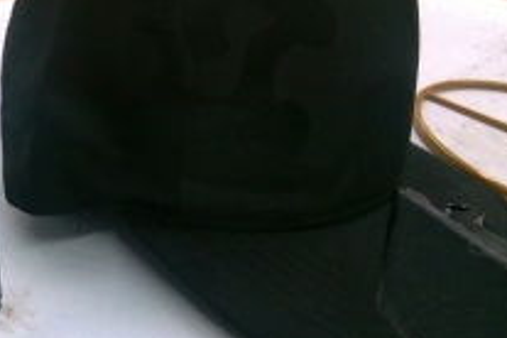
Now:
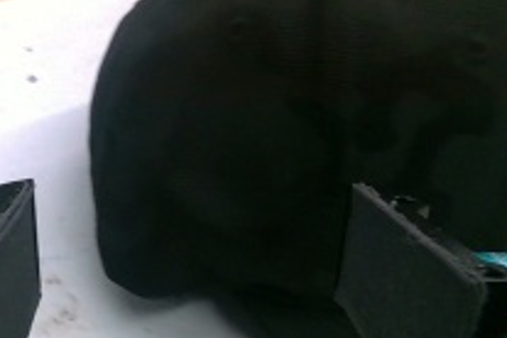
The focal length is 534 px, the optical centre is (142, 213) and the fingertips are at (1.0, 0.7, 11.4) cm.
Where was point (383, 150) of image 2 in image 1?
[217, 56]
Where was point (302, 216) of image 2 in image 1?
[161, 130]
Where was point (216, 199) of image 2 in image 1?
[85, 118]
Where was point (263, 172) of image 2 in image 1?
[121, 90]
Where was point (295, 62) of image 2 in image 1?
out of view
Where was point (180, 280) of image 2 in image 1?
[66, 200]
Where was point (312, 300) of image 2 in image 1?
[183, 214]
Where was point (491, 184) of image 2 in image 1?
[346, 99]
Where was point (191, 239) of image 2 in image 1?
[69, 158]
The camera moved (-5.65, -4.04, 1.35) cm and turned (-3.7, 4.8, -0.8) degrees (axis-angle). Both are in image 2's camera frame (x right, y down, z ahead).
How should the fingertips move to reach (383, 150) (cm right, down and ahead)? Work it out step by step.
In image 1: (217, 56)
Lens distortion: small
Without the rotation = (217, 56) rotated by (3.7, -4.8, 0.8) degrees = (175, 20)
Shift in x = 175 - 383 = -208 px
Pixels from centre = 175 - 142 = 33 px
Depth = (focal length × move right - pixels from centre × move ahead) / shift = (534 × (-5.65) - 33 × 1.35) / (-208) = (-3017.1 - 44.55) / (-208) = -3061.65 / (-208) = 14.7 cm
Right of the camera = (x - centre x) × depth / focal length = (383 - 142) × 14.7 / 534 = 6.6 cm
Down from the camera = (y - centre y) × depth / focal length = (150 - 213) × 14.7 / 534 = -1.7 cm
From the fingertips = (right, down, depth) - fingertips = (6.6, -1.7, 14.7) - (1.0, 0.7, 11.4) = (5.6, -2.4, 3.3) cm
Between the fingers? no
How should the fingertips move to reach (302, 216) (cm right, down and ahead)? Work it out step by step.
In image 1: (161, 130)
Lens distortion: small
Without the rotation = (161, 130) rotated by (3.7, -4.8, 0.8) degrees = (118, 94)
Shift in x = 118 - 302 = -184 px
Pixels from centre = 118 - 142 = -24 px
Depth = (focal length × move right - pixels from centre × move ahead) / shift = (534 × (-5.65) - (-24) × 1.35) / (-184) = (-3017.1 - (-32.4)) / (-184) = -2984.7 / (-184) = 16.2 cm
Right of the camera = (x - centre x) × depth / focal length = (302 - 142) × 16.2 / 534 = 4.9 cm
Down from the camera = (y - centre y) × depth / focal length = (216 - 213) × 16.2 / 534 = 0.1 cm
From the fingertips = (right, down, depth) - fingertips = (4.9, 0.1, 16.2) - (1.0, 0.7, 11.4) = (3.9, -0.6, 4.8) cm
Between the fingers? no
